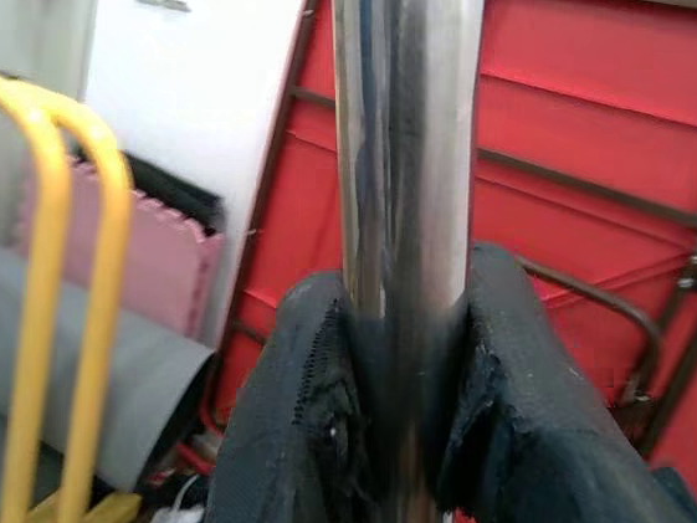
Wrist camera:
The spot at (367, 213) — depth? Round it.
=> 7 cm.
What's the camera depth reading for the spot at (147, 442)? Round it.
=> 79 cm.
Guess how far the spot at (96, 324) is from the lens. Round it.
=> 69 cm.
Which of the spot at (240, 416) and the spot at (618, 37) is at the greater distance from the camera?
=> The spot at (618, 37).
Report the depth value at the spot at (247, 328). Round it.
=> 90 cm.
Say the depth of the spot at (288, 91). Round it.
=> 80 cm.
